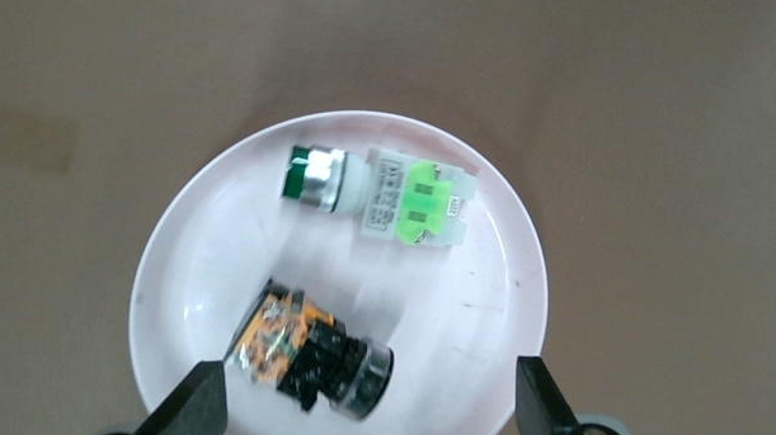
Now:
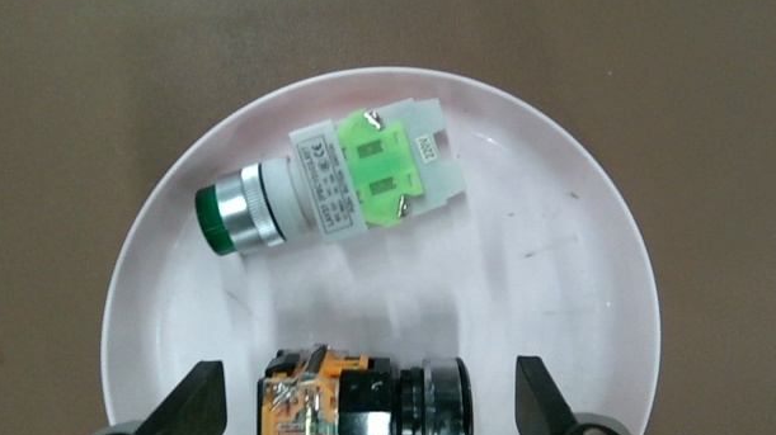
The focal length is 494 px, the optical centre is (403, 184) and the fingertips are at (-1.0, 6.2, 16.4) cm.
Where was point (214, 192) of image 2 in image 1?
[307, 154]
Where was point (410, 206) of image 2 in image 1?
[424, 237]
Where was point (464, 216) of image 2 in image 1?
[443, 257]
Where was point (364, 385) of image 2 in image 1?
[327, 335]
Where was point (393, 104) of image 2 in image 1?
[450, 166]
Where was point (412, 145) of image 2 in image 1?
[447, 200]
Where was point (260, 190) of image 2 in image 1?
[340, 173]
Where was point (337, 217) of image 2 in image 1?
[378, 220]
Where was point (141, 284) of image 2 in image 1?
[208, 182]
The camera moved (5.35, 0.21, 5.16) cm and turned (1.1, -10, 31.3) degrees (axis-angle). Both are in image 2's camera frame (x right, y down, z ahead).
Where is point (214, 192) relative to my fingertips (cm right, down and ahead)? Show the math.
Match in image 1: (307, 154)
Lens distortion: small
With the camera's turn undone = (307, 154) rotated by (-1.1, 10, -31.3) degrees = (391, 194)
Shift in x = 391 - 214 = 177 px
Pixels from centre = 391 - 403 = -12 px
Depth = (focal length * move right - pixels from centre * move ahead) / shift = (494 * 5.35 - (-12) * 5.16) / 177 = (2642.9 - (-61.92)) / 177 = 2704.82 / 177 = 15.3 cm
Right of the camera = (x - centre x) * depth / focal length = (214 - 403) * 15.3 / 494 = -5.9 cm
Down from the camera = (y - centre y) * depth / focal length = (192 - 184) * 15.3 / 494 = 0.2 cm
From the fingertips = (right, down, depth) - fingertips = (-5.9, 0.2, 15.3) - (-1.0, 6.2, 16.4) = (-4.9, -6.0, -1.1) cm
Would closing now pinch that exact spot? no
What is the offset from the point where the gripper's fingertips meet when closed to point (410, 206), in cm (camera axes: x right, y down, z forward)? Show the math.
Match in image 1: (424, 237)
Lens distortion: small
With the camera's turn undone = (424, 237) rotated by (-1.1, 10, -31.3) degrees = (536, 205)
Shift in x = 536 - 410 = 126 px
Pixels from centre = 536 - 403 = 133 px
Depth = (focal length * move right - pixels from centre * move ahead) / shift = (494 * 5.35 - 133 * 5.16) / 126 = (2642.9 - 686.28) / 126 = 1956.62 / 126 = 15.5 cm
Right of the camera = (x - centre x) * depth / focal length = (410 - 403) * 15.5 / 494 = 0.2 cm
Down from the camera = (y - centre y) * depth / focal length = (206 - 184) * 15.5 / 494 = 0.7 cm
From the fingertips = (right, down, depth) - fingertips = (0.2, 0.7, 15.5) - (-1.0, 6.2, 16.4) = (1.2, -5.5, -0.9) cm
Would closing now pinch that exact spot? no
